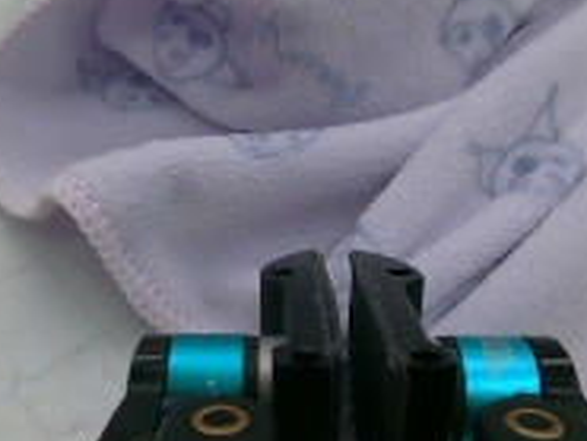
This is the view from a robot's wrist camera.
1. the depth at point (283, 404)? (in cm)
7.7 cm
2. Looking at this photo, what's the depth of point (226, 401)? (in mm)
72 mm
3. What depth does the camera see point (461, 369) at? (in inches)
3.2 in
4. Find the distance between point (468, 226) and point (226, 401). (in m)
0.080 m
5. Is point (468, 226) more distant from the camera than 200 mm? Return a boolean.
false
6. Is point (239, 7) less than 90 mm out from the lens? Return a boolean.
false
